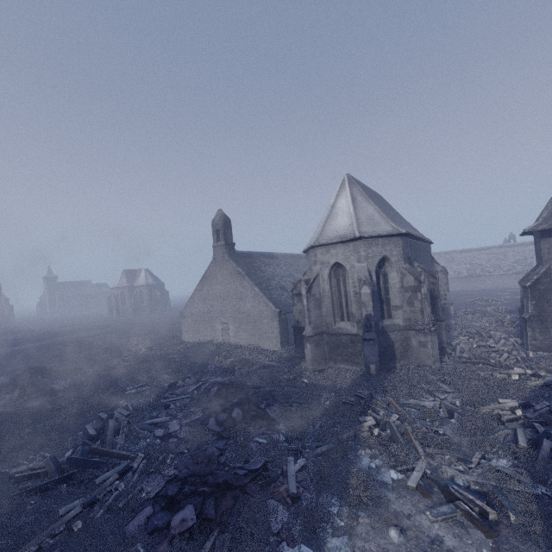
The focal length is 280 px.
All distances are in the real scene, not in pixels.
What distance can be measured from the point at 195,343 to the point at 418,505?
23.7 meters

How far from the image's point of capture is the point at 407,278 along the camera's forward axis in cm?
1538

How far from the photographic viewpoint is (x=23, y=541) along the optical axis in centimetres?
627

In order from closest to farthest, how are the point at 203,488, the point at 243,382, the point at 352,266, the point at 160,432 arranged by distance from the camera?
the point at 203,488 → the point at 160,432 → the point at 243,382 → the point at 352,266

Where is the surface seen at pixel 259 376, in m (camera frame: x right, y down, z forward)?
(-0.94, 5.62, 15.43)

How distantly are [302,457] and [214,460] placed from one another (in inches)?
108

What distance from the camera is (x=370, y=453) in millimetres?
8445

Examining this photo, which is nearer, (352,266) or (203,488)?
(203,488)

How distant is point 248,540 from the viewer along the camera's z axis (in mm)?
5660

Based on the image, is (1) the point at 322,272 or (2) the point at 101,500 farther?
(1) the point at 322,272

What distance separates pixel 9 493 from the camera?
776 centimetres

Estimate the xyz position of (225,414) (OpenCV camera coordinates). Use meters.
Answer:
(-2.01, 5.51, 10.98)

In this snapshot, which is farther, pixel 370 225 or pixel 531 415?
pixel 370 225

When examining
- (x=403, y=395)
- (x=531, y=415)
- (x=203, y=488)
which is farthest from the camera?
(x=403, y=395)

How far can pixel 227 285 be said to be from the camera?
26.3 metres

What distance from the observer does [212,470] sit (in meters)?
8.04

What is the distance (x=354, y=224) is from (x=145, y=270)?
70.0 m

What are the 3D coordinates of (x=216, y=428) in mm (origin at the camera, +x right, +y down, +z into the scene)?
(-2236, 5761, 10445)

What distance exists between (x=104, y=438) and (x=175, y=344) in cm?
1903

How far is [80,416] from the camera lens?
526 inches

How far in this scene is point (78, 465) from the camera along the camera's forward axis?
8.55m

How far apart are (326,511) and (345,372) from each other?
360 inches

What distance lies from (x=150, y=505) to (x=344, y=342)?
11633mm
